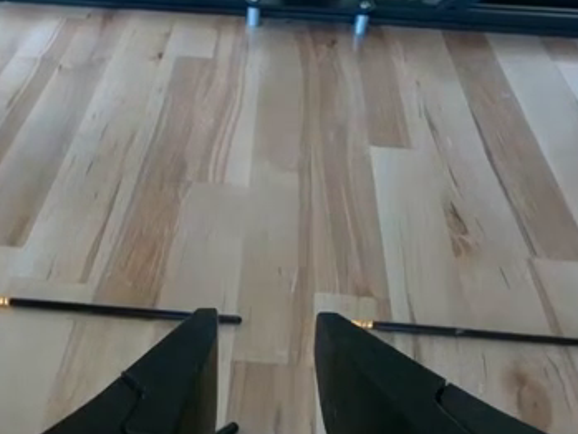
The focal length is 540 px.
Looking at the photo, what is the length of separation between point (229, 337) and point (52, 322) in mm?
98

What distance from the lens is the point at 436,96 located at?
1.587ft

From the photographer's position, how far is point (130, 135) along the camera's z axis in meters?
0.404

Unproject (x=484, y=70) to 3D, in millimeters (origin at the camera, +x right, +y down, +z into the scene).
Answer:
(176, -133, 525)

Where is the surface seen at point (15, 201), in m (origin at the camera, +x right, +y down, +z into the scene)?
(-0.182, -0.011, 0.340)

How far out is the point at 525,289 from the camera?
0.337 meters

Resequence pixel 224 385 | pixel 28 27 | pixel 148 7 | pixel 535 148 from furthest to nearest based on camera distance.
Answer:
1. pixel 148 7
2. pixel 28 27
3. pixel 535 148
4. pixel 224 385

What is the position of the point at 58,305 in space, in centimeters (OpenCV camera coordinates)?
(-12.9, 4.9, 28.5)

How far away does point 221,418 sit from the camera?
0.253m

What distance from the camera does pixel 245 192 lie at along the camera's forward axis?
1.213ft

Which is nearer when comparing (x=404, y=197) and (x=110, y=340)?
(x=110, y=340)

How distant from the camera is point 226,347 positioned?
282mm

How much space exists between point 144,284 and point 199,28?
322 millimetres

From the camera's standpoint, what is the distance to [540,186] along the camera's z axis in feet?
1.341

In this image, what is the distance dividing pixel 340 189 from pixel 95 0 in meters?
0.355

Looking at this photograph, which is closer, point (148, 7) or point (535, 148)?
point (535, 148)

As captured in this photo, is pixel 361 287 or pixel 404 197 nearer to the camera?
pixel 361 287

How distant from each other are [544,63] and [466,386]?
378 millimetres

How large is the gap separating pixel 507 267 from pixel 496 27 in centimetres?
32.8

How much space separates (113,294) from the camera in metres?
0.297

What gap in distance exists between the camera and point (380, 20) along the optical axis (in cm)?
56.6

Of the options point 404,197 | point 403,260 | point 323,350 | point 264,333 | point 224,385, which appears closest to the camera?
point 323,350
